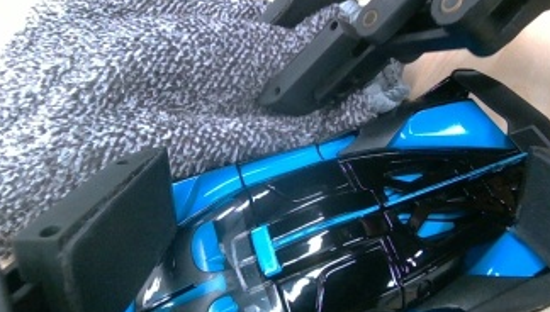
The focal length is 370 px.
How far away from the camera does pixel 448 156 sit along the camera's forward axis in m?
0.100

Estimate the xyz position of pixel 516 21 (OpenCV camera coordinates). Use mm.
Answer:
(55, -31, 77)

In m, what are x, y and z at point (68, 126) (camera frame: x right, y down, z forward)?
(-0.055, -0.008, 0.103)

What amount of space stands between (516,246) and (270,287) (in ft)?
0.201

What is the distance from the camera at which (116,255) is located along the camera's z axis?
0.224 ft

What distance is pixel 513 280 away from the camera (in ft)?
0.269

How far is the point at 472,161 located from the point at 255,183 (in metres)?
0.061

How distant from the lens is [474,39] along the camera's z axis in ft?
0.261

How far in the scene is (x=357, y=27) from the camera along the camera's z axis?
0.313 ft

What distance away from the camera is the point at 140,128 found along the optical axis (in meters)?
0.105

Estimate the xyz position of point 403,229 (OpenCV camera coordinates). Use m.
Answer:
(0.030, 0.017, 0.085)

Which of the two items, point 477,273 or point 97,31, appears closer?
point 477,273

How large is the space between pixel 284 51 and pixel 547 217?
85mm

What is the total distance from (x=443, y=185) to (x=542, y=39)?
0.432 feet

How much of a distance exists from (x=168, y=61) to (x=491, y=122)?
0.321 feet

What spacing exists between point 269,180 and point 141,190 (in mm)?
35

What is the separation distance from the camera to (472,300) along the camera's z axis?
0.266ft

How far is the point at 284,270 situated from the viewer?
0.081 m

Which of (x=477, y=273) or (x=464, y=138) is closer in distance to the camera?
(x=477, y=273)

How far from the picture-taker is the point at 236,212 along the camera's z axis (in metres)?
0.096

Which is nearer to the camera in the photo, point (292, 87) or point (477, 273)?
point (477, 273)
